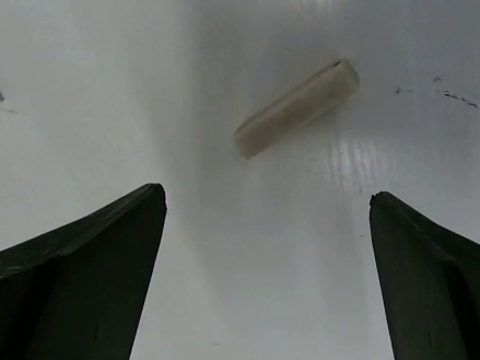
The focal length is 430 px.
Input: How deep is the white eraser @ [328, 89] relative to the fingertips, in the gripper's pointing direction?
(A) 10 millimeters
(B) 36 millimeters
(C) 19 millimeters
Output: B
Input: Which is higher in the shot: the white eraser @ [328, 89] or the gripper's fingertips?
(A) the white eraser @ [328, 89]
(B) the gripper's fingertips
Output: A
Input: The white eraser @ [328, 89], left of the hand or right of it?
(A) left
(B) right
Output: B
